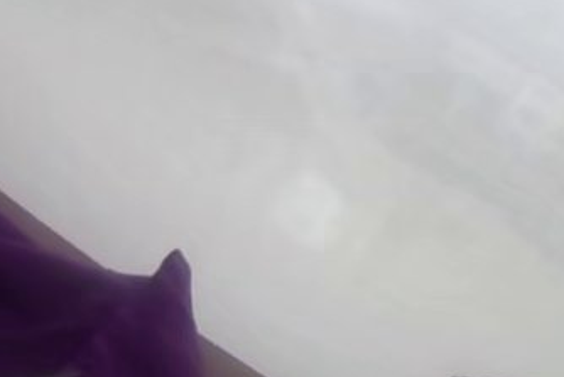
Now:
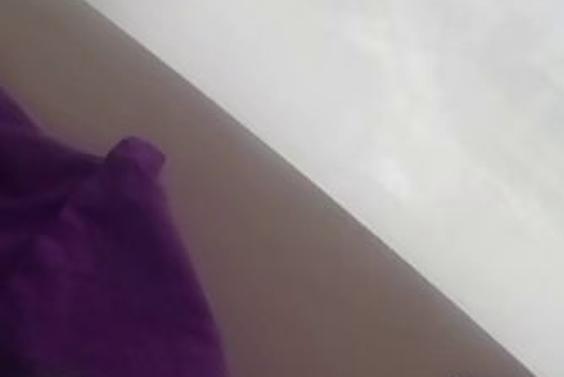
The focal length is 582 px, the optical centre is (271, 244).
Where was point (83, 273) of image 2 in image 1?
out of view
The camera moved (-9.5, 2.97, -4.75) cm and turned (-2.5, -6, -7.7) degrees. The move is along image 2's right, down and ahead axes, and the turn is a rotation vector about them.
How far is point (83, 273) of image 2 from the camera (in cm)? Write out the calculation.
In image 1: out of view, so can't triangulate
Depth ≈ 29.2 cm
